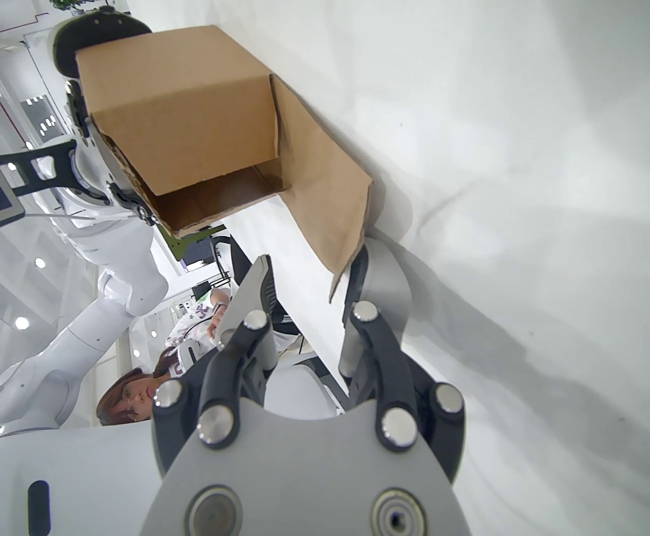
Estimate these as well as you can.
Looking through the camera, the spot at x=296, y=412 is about 17.2 in away.
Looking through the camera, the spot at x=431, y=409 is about 2.4 in away.
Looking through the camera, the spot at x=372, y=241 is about 3.8 in away.
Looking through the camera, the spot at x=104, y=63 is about 3.8 in away.
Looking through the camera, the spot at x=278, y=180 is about 5.9 in away.
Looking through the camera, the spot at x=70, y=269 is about 205.0 in away.
